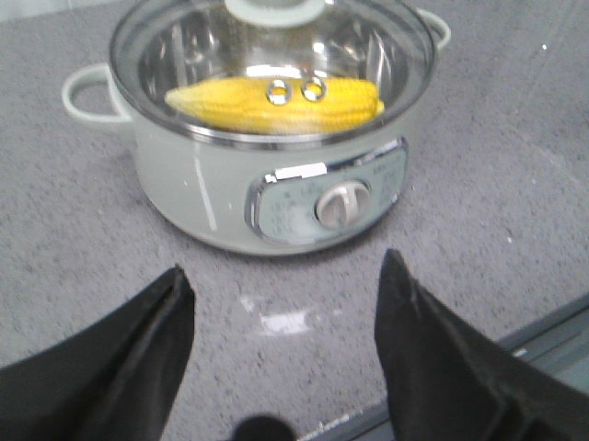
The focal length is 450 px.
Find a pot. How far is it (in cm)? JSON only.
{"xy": [271, 193], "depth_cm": 28.2}
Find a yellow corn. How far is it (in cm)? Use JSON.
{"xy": [234, 103], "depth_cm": 36.7}
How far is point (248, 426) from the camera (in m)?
0.290
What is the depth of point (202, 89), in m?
0.376
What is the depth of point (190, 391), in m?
0.303
